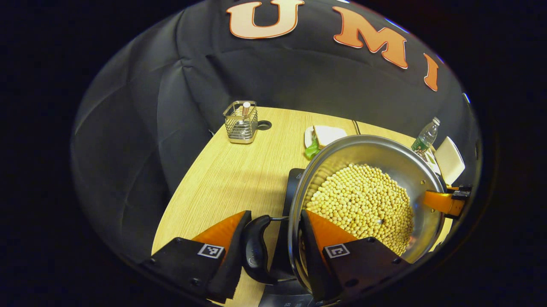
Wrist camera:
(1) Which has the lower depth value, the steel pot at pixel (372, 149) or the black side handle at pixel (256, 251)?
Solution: The black side handle
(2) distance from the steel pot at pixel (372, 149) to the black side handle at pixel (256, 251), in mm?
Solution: Roughly 228 millimetres
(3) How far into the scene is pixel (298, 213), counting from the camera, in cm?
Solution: Roughly 11.5 centimetres
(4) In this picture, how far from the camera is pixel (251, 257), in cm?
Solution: Roughly 7.6 centimetres
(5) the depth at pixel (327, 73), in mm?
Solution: Roughly 396 millimetres
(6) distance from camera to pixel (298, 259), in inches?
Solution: Roughly 3.2 inches
